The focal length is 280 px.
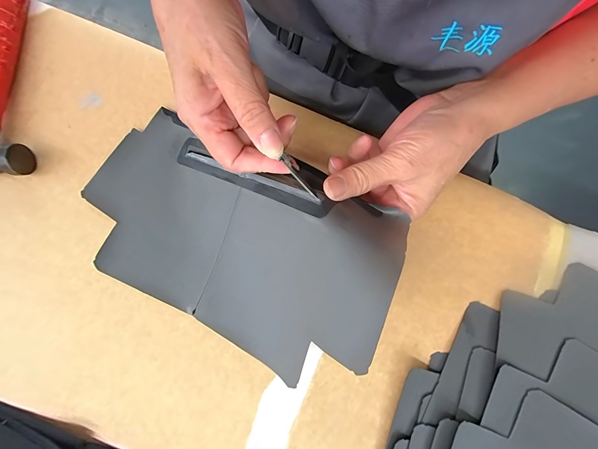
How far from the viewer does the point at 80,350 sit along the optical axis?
9.62 inches

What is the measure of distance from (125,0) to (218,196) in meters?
1.488

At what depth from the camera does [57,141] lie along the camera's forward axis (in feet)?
0.934

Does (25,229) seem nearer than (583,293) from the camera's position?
Yes

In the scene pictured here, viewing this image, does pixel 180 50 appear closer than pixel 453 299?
Yes

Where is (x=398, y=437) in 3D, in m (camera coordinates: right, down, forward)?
(0.079, 0.170, 0.226)

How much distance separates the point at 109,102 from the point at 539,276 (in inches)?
17.70

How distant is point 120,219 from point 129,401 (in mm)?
158

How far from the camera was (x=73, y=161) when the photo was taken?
27.9 centimetres

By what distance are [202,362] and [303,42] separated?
311 mm

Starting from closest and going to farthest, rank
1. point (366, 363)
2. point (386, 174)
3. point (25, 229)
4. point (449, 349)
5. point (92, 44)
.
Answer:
point (366, 363)
point (386, 174)
point (449, 349)
point (25, 229)
point (92, 44)

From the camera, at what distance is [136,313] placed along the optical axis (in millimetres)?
250

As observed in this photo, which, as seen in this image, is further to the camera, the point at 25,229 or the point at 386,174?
the point at 25,229

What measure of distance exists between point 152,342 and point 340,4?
0.296 m

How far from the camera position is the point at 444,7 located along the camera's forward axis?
0.162 metres

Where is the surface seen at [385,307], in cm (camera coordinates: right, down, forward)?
(4.7, 4.5, 15.4)

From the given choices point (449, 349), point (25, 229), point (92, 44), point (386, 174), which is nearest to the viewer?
point (386, 174)

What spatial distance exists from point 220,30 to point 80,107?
222mm

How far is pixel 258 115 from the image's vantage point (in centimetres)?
17.7

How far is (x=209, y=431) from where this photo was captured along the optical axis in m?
0.231

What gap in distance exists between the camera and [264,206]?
22.4 centimetres

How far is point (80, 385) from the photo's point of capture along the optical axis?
23.8 cm

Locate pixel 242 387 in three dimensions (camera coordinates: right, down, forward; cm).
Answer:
(-4.8, 13.7, 23.8)
